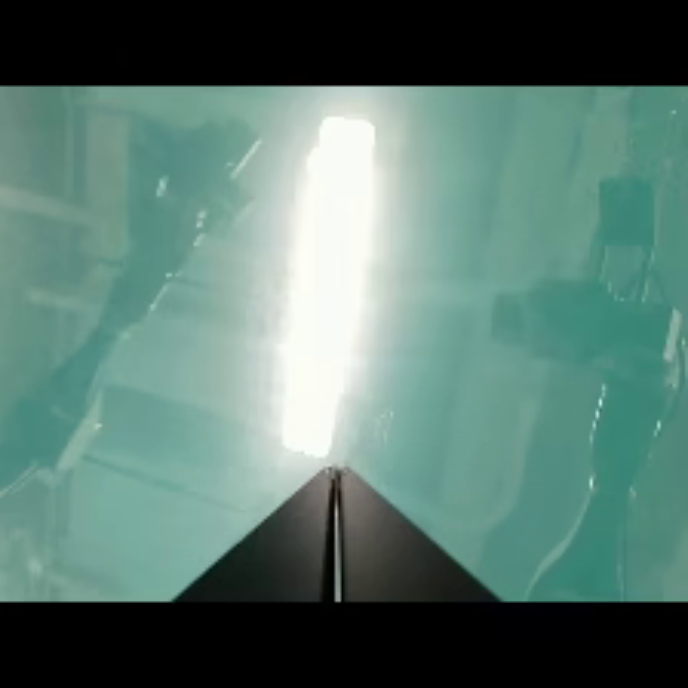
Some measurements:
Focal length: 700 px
Q1. Compare the depth of the point at (612,152) and the point at (142,213). Which is farther?
A1. point at (142,213)

Q2. Say the depth of the point at (652,225). Use mm. Digits only.
A2. 277

Q3. Depth reading at the point at (575,471) in mm? Digits only.
A3. 309

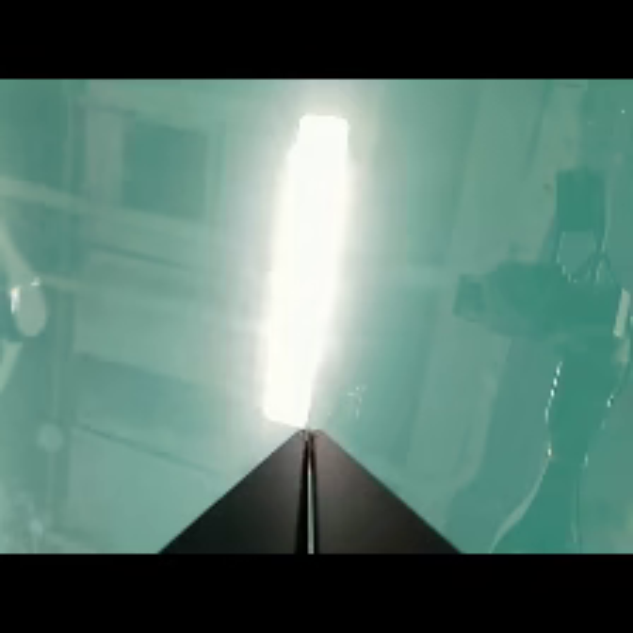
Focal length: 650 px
Q4. Compare the depth of the point at (278,476) and the point at (204,527). Which is farther?
A4. point at (278,476)

Q5. Say the depth of the point at (244,504). Use mm. Digits only.
A5. 121

Q6. Depth reading at the point at (298,510) in mm? Digits only.
A6. 133

